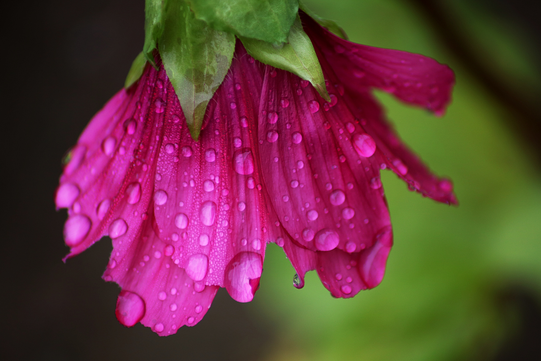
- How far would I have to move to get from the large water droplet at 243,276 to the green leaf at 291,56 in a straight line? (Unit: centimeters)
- 2.7 centimeters
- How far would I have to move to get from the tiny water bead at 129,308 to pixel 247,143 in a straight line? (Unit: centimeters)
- 2.5 centimeters
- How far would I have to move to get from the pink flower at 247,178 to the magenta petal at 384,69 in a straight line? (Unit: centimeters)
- 2.5 centimeters
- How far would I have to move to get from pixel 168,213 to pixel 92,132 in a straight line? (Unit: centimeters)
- 2.2 centimeters
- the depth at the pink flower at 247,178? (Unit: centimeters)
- 6.8 centimeters
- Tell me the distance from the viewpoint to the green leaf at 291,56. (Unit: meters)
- 0.065 meters
